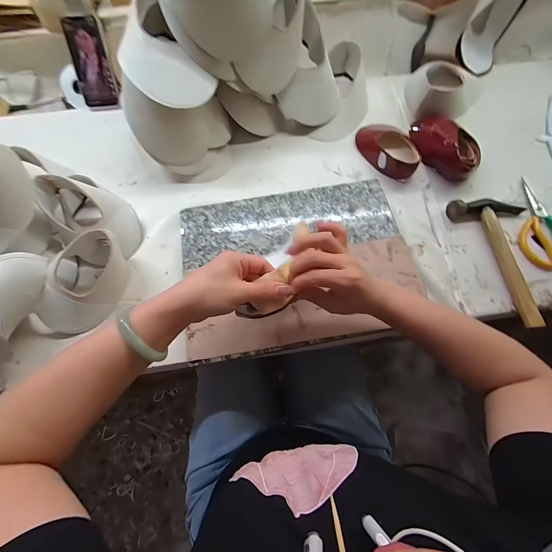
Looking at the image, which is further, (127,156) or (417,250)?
(127,156)

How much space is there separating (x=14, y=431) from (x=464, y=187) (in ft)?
2.408

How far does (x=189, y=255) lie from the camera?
1.472 ft

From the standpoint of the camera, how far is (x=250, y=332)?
395 millimetres

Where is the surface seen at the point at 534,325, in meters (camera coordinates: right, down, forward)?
(0.392, 0.075, 0.399)

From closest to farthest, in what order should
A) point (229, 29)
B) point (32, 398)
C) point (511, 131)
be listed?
point (32, 398) < point (229, 29) < point (511, 131)

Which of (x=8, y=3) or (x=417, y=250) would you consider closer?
(x=417, y=250)

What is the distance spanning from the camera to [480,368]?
1.005 ft

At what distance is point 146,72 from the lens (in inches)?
16.60

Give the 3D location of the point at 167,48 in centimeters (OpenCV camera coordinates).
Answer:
(-17.7, -37.1, 42.9)

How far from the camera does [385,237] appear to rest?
17.97 inches

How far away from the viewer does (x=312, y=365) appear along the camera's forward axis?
531mm

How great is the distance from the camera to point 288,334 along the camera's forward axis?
396 millimetres

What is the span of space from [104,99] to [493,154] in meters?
0.979

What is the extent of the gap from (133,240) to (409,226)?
0.507 m

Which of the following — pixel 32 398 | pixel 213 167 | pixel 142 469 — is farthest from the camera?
pixel 142 469

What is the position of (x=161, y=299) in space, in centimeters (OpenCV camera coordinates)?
(-11.6, 2.4, 26.6)

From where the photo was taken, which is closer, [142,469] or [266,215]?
[266,215]

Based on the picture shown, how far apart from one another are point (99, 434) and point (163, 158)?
41.66 inches

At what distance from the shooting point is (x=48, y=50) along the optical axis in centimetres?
60.1

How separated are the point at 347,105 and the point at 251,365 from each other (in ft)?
1.942

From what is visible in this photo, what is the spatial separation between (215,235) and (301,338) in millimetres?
230

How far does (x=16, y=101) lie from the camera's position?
0.654m
